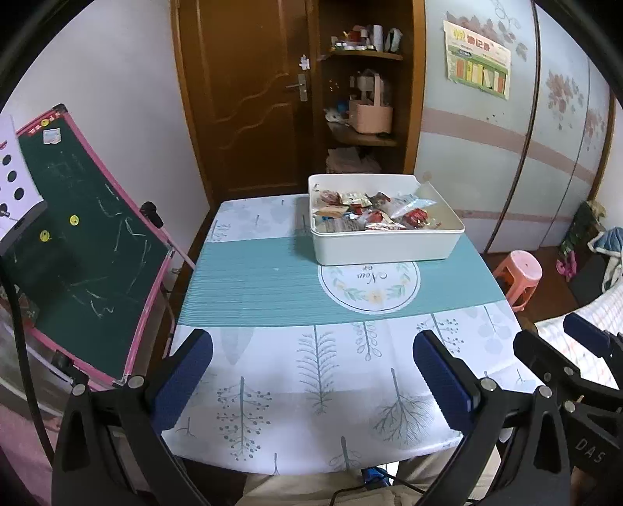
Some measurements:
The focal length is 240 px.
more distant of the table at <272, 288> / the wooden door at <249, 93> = The wooden door.
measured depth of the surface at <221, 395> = 30.0 cm.
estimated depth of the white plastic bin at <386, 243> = 42.5 cm.
